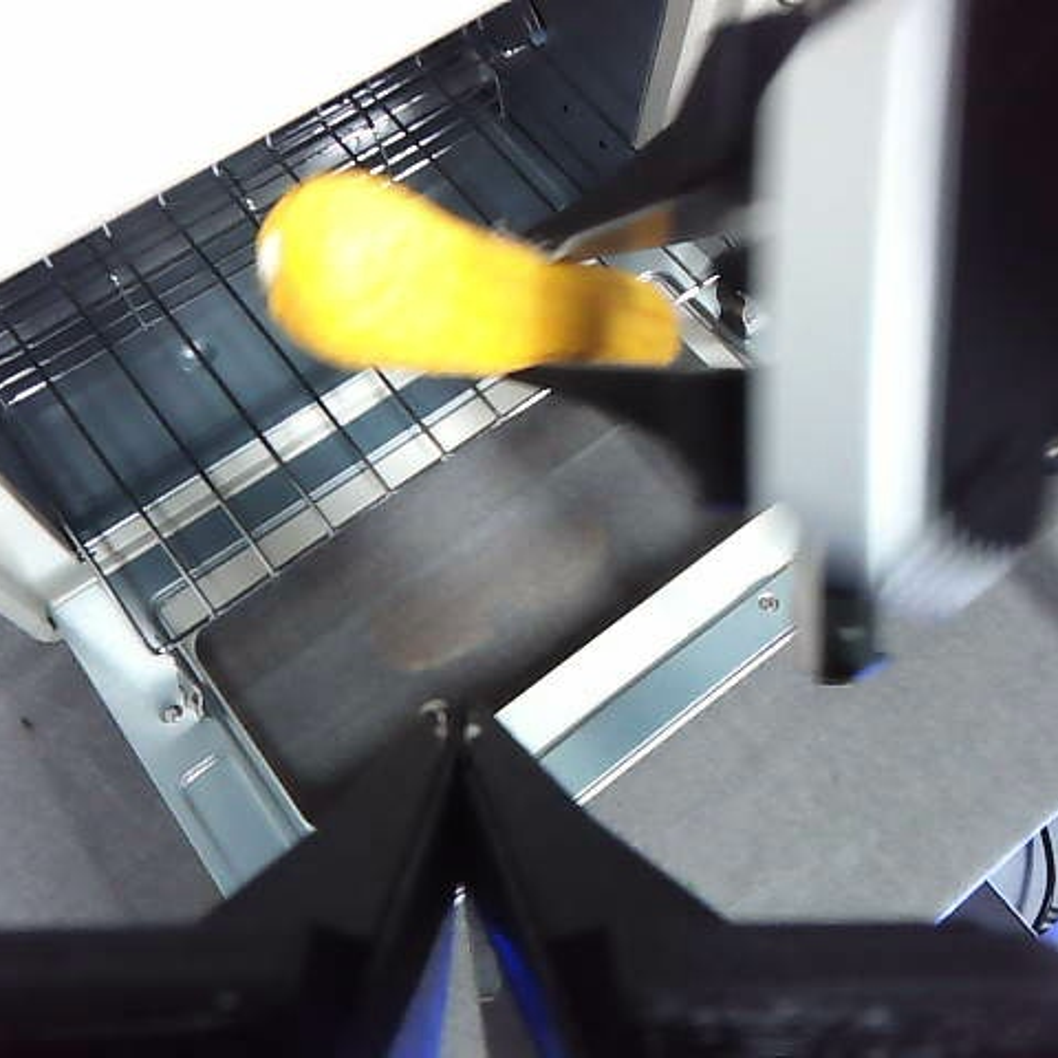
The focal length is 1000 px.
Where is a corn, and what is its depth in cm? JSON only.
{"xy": [380, 281], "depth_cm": 18.6}
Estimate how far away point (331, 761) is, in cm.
37.7
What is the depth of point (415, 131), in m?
0.457
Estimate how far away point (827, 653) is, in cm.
16.4
